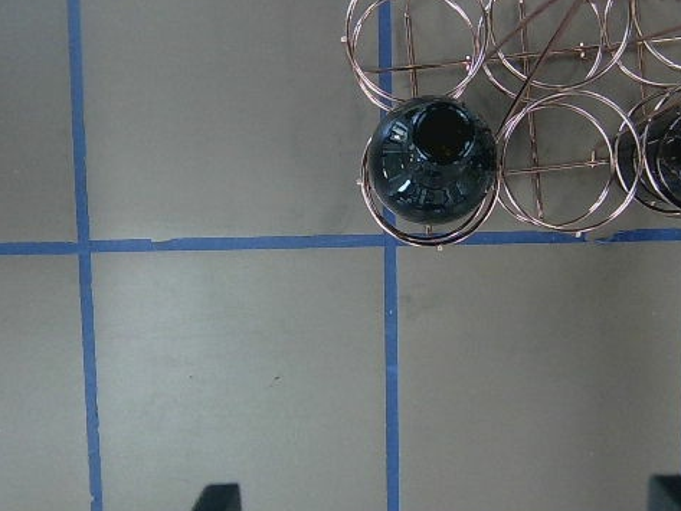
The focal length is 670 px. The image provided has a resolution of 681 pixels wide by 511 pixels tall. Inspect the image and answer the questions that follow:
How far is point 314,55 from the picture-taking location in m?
0.520

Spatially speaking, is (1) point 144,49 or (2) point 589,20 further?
(1) point 144,49

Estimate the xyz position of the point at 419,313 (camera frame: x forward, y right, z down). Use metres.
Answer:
(0.530, 0.063, 0.046)

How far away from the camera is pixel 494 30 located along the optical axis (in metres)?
0.504

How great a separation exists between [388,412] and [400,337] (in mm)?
62

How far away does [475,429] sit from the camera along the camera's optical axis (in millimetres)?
533

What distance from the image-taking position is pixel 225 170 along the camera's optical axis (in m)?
0.535

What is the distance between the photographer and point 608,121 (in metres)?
0.497

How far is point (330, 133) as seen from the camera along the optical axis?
524 mm

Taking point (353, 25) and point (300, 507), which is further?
point (300, 507)

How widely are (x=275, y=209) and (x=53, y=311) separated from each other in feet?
0.655

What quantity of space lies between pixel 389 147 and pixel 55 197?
32.2 centimetres

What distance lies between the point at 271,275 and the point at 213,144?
0.113 meters

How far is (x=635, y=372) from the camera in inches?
20.30

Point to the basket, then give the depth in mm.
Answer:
(560, 33), 493 mm

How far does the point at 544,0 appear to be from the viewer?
1.628ft

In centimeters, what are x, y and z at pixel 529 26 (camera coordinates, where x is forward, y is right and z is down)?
(49.9, 14.5, -17.6)
